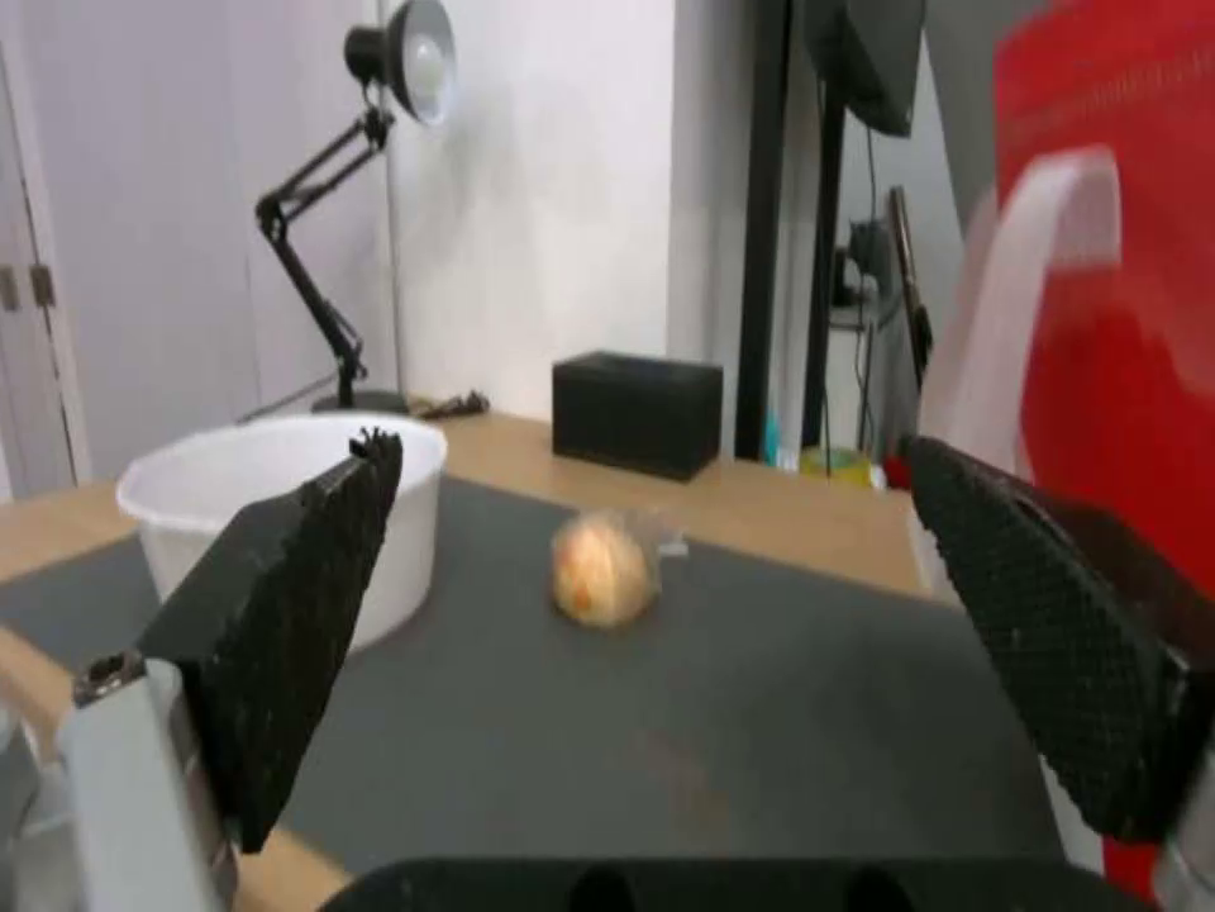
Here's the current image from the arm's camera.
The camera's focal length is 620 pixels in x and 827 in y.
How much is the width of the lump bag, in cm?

8.6

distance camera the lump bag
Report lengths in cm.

46.6

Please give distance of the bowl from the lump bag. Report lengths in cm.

33.5

